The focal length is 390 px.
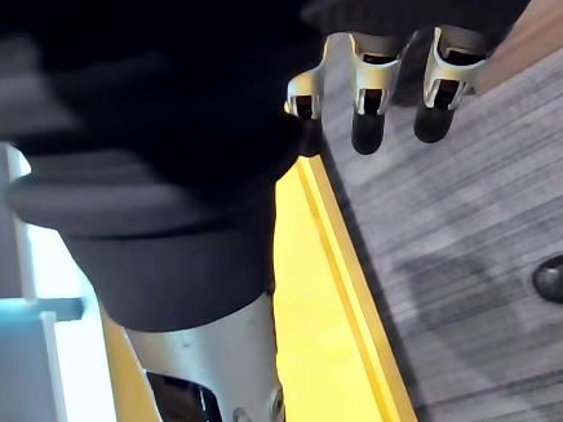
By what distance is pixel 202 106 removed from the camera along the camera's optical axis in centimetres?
5.5

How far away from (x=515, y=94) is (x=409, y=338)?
16.21 inches

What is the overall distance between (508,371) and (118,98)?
24.77 inches

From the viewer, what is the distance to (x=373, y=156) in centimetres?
70.5

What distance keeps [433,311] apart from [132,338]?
0.603 metres

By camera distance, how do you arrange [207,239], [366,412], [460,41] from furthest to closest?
1. [366,412]
2. [460,41]
3. [207,239]

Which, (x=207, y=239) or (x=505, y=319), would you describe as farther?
(x=505, y=319)

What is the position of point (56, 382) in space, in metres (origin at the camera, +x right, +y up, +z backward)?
(-0.493, -0.378, -0.872)

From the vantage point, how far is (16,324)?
874 mm

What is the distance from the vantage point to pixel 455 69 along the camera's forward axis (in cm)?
13.0

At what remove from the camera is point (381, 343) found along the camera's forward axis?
1.495ft

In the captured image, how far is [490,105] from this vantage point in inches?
23.77

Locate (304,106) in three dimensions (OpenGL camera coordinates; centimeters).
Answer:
(0.9, 4.2, -15.9)

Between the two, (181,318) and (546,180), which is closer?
(181,318)

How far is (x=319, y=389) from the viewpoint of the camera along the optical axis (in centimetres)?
44.7

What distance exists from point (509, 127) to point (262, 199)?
0.638m

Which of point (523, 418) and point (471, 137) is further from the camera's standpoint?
point (471, 137)

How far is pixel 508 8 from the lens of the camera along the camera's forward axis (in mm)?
89

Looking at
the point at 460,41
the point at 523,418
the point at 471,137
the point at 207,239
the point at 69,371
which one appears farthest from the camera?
the point at 69,371

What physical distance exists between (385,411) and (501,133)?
0.445 meters

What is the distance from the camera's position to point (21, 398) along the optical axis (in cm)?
81.2

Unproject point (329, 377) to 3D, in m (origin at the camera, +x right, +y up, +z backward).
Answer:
(0.056, -0.195, -0.443)
